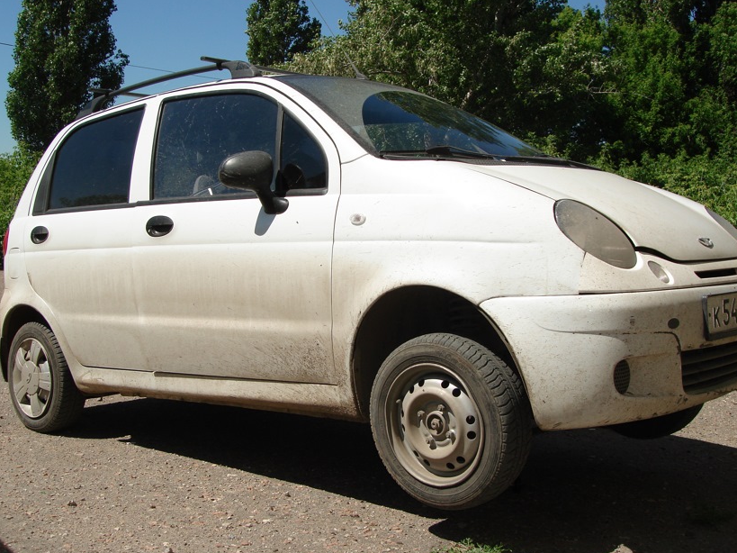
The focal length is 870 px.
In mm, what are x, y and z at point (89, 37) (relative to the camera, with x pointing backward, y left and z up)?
(-37430, 12006, 10283)

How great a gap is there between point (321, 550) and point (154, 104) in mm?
2568

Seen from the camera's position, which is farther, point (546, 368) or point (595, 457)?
point (595, 457)

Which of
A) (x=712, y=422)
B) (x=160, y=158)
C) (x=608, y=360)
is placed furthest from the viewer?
(x=712, y=422)

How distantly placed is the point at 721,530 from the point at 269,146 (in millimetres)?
2467

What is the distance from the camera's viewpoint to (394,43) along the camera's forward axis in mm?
25325

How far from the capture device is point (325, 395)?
143 inches

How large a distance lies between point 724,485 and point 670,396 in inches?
47.9

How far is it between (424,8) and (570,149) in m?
7.22

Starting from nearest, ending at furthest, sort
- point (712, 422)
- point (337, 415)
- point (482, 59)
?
point (337, 415)
point (712, 422)
point (482, 59)

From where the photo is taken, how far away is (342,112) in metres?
3.85

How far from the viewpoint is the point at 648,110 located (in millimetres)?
36886

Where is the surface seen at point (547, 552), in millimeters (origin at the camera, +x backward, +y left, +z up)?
(-3170, -648, -998)

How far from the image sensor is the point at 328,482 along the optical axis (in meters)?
4.10

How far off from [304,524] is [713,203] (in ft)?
29.5

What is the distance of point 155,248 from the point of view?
4193 mm

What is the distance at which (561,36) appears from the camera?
26.9 m

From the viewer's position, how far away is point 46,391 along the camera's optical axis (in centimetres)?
503

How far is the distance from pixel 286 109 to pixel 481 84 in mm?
21256

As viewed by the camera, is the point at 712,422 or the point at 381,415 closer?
the point at 381,415

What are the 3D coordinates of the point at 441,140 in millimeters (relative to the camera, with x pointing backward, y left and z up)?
(-3937, -328, 610)

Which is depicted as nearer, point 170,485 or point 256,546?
point 256,546

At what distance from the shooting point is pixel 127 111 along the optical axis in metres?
4.83
